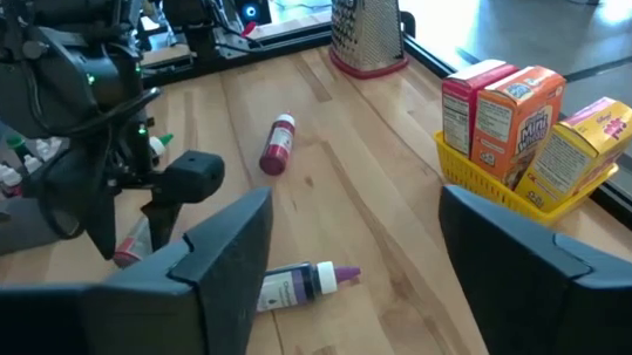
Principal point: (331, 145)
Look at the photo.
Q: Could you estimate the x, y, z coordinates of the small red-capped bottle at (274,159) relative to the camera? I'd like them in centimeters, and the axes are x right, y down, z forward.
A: (-6.7, 2.5, 47.9)
